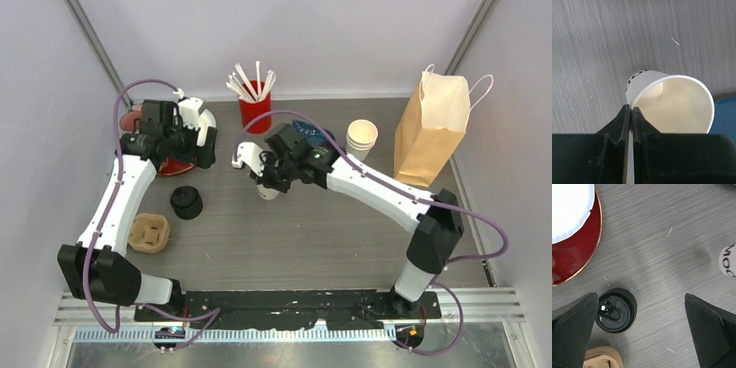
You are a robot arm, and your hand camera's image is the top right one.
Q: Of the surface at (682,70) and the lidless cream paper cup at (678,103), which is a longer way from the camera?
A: the surface at (682,70)
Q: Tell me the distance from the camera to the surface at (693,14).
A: about 327 mm
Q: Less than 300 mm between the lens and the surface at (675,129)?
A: yes
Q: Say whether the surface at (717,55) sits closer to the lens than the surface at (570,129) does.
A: no
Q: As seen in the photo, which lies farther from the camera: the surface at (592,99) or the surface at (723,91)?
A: the surface at (723,91)
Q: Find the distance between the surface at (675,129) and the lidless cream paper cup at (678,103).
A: about 33 mm
